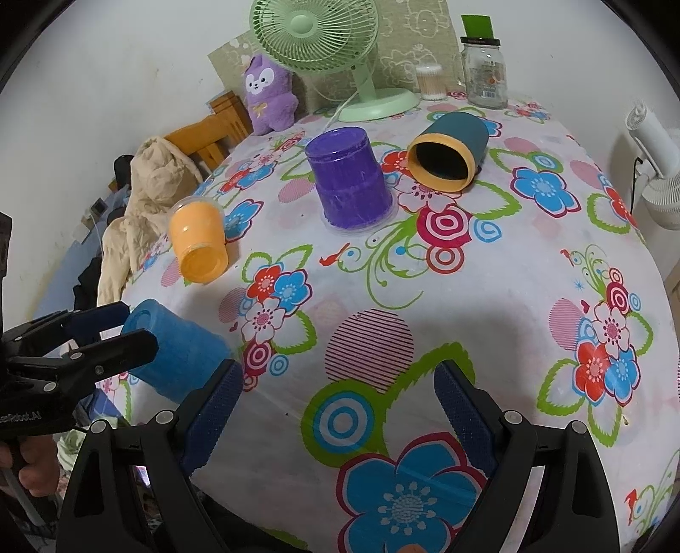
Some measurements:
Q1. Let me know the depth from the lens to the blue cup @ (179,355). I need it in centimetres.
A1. 13.8 centimetres

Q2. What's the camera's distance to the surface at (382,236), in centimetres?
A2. 22.0 centimetres

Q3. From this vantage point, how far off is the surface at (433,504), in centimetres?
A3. 9.9 centimetres

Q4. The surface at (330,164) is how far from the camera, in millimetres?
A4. 183 millimetres

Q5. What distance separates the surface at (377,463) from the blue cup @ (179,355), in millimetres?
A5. 135 millimetres

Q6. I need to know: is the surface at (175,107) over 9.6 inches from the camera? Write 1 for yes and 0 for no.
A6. 1

